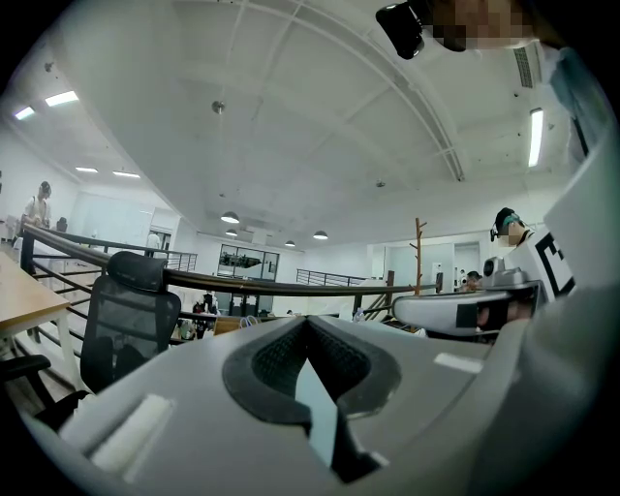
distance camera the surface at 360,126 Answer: 213 cm.
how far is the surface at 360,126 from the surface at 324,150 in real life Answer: 90 cm.
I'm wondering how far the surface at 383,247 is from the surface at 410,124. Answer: 411 cm.
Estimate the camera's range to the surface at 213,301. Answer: 626 cm.
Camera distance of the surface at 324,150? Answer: 279 cm.
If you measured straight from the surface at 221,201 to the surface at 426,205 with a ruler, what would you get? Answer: 654 cm.
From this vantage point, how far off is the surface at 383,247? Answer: 511 cm.
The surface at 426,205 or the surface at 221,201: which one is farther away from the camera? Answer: The surface at 221,201.
